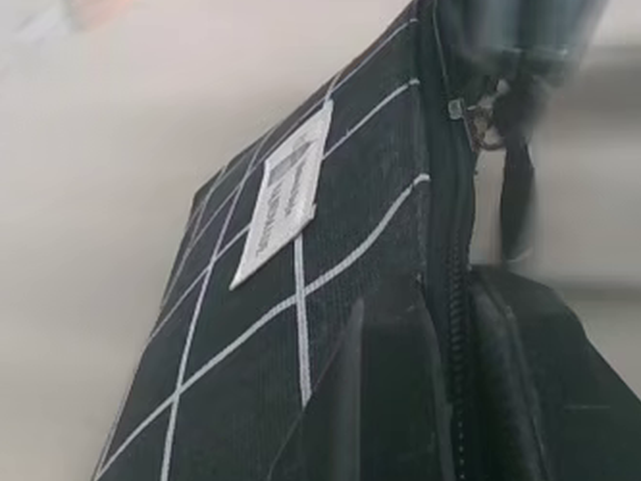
Q1. the surface at (541, 451) further from lens than the surface at (312, 337)
A1. no

Q2. please estimate depth for the surface at (509, 318)
A rough figure will do. Say it as you would aloud.
A2. seventy-five millimetres

Q3. what is distance of the small white label at (282, 181) to the camera
A rough figure will do. Say it as you would aloud.
A3. one hundred eighty-seven millimetres

Q4. Which lies at a shorter distance from the camera: the surface at (312, 418) or the surface at (20, 158)?
A4. the surface at (312, 418)

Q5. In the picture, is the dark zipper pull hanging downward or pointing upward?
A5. Hanging downward

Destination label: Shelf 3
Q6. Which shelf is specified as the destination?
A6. Shelf 3

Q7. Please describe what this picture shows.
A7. The picture shows a close view of a black fabric case with white grid lines, a white label and a zipper, against a pale, blurred background.

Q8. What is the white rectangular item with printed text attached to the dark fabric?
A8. A label

